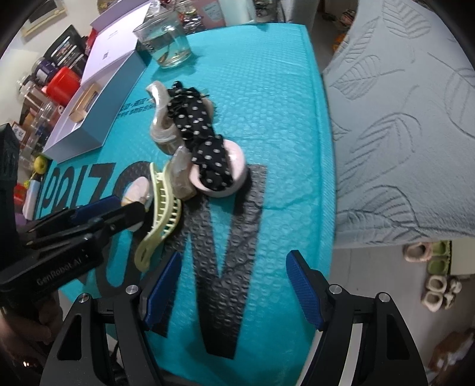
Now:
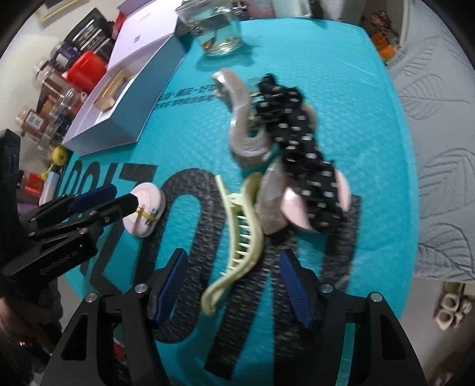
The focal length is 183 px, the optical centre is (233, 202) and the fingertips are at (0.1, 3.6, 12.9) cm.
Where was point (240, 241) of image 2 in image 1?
[160, 207]
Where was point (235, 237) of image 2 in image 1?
[157, 204]
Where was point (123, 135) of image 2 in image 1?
[92, 141]
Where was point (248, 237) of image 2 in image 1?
[165, 203]
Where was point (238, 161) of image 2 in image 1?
[162, 148]
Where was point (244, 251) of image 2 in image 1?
[162, 213]
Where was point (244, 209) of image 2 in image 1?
[163, 183]
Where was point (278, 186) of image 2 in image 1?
[185, 162]
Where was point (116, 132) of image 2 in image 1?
[86, 139]
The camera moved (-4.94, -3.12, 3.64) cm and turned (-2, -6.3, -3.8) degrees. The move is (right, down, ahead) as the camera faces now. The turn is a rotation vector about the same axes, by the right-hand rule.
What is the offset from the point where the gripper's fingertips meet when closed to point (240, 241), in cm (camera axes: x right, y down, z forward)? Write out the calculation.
Same point in image 1: (160, 207)
Lens distortion: too large to triangulate
Estimated depth ≈ 12.3 cm
Right of the camera = (x - centre x) · depth / focal length = (240 - 233) · 12.3 / 183 = 0.5 cm
Down from the camera = (y - centre y) · depth / focal length = (241 - 202) · 12.3 / 183 = 2.6 cm
Offset = (right, down, depth) - fingertips = (0.5, 2.6, 12.3) - (0.1, 3.6, 12.9) = (0.4, -1.0, -0.6) cm
Would the fingertips close on that exact spot? maybe
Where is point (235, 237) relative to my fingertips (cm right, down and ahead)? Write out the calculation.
Same point in image 1: (157, 204)
Lens distortion: too large to triangulate
Estimated depth ≈ 12.2 cm
Right of the camera = (x - centre x) · depth / focal length = (235 - 233) · 12.2 / 183 = 0.1 cm
Down from the camera = (y - centre y) · depth / focal length = (237 - 202) · 12.2 / 183 = 2.3 cm
Offset = (right, down, depth) - fingertips = (0.1, 2.3, 12.2) - (0.1, 3.6, 12.9) = (0.0, -1.3, -0.7) cm
Would the fingertips close on that exact spot? maybe
